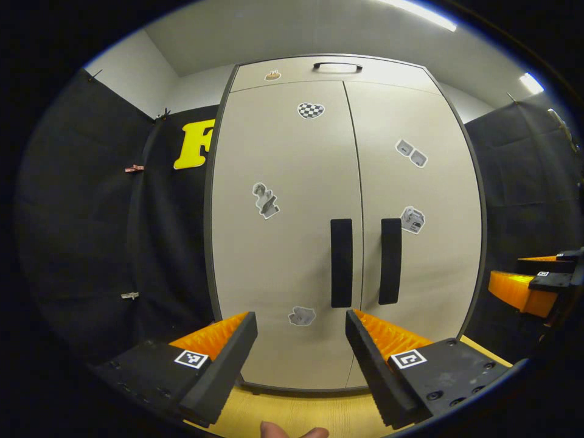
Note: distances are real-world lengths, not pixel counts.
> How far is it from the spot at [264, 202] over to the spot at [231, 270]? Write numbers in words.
six inches
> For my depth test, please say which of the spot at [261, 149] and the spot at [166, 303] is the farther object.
the spot at [166, 303]
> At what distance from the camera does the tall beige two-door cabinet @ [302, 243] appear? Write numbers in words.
twelve inches
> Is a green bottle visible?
nope
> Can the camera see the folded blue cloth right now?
nope
